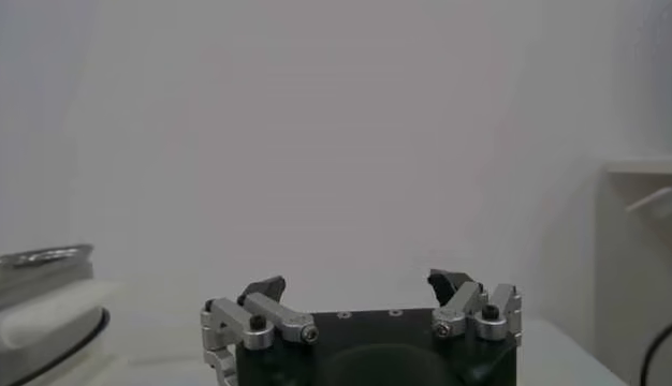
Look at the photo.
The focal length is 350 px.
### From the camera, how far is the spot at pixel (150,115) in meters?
around 0.532 m

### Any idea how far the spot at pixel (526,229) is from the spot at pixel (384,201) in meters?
around 0.211 m

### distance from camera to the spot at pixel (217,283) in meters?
around 0.553 m

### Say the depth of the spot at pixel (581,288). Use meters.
around 0.512 m

